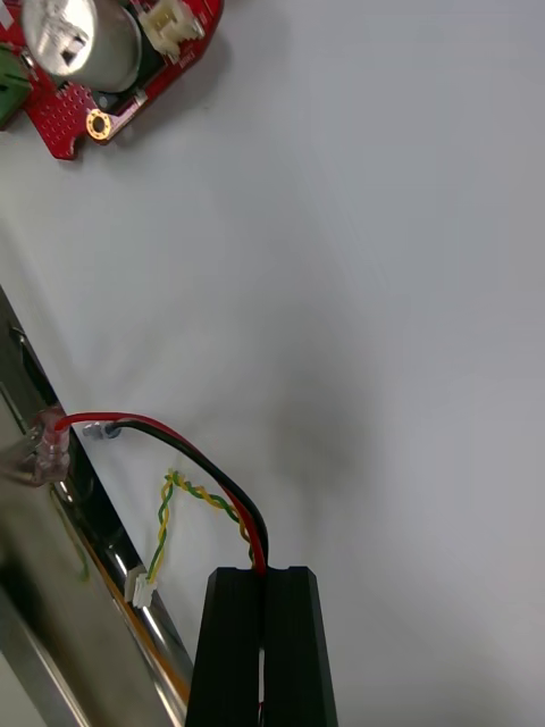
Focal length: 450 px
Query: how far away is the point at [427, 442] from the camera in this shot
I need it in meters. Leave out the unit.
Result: 0.112
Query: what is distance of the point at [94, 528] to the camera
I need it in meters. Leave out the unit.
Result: 0.130
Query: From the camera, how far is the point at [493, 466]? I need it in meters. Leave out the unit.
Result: 0.111
